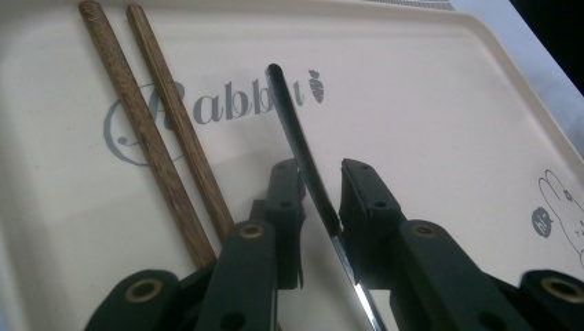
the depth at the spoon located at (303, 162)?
roughly 8.8 cm
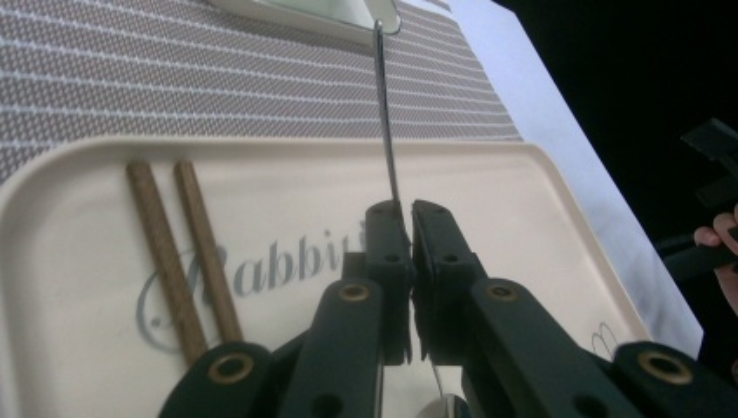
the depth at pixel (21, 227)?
roughly 9.8 cm
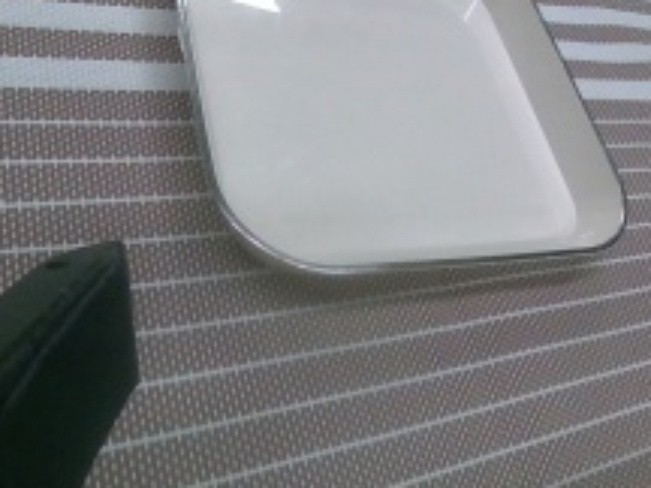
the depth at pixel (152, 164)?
roughly 18.5 cm
